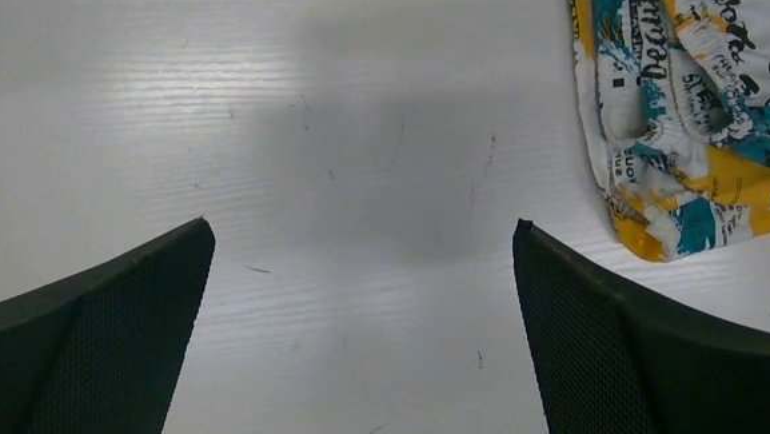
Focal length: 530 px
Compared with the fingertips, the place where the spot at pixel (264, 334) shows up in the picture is lower.
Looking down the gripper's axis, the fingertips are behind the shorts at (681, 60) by 14.8 cm.
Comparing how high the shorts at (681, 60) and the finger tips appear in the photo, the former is higher.
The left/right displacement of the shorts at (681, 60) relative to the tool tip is 17.0 cm right.
